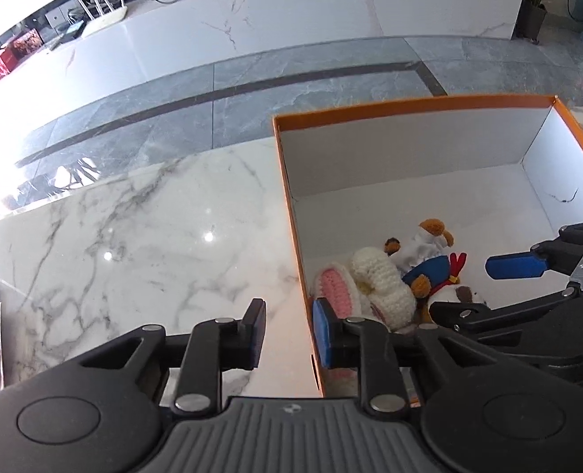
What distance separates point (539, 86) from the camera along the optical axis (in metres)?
0.980

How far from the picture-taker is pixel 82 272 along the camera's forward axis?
0.334 meters

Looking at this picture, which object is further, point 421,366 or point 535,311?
point 535,311

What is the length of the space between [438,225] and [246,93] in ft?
3.210

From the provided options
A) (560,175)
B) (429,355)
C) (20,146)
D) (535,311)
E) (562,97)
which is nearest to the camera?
(429,355)

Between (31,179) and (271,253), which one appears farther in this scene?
(31,179)

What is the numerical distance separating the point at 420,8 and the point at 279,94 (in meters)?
0.718

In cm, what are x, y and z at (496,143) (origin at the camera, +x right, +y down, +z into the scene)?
(22.0, -9.8, 29.7)

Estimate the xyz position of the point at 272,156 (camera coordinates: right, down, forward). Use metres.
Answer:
(-0.022, -0.093, 0.379)

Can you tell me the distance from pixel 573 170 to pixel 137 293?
0.468m

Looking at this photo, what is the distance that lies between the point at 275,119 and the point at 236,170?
0.468ft

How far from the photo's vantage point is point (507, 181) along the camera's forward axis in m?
0.326

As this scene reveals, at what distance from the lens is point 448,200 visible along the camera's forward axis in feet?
1.065

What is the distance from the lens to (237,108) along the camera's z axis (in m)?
1.024

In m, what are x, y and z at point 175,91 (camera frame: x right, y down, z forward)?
(-0.442, -0.548, 1.121)

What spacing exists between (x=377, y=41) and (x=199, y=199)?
1173 millimetres

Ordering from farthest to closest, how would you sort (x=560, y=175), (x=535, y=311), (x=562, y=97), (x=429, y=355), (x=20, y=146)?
(x=20, y=146)
(x=562, y=97)
(x=560, y=175)
(x=535, y=311)
(x=429, y=355)

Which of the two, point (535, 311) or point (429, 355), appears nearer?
point (429, 355)

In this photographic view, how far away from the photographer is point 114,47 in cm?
99.6

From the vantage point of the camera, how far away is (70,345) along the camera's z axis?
29.4 cm

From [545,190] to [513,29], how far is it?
4.771 feet

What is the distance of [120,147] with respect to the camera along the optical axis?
1022 millimetres

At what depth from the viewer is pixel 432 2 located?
3.309ft
